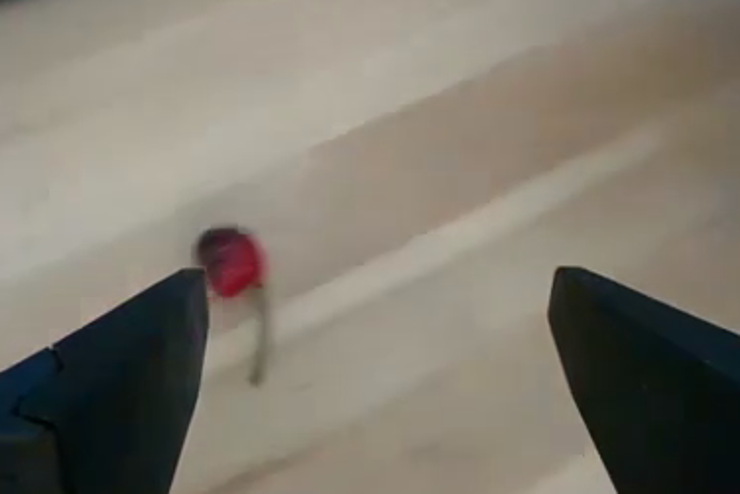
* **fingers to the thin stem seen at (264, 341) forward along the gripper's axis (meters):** 0.093
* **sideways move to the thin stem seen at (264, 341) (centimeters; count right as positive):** -2.5
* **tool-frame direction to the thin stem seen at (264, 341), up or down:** down
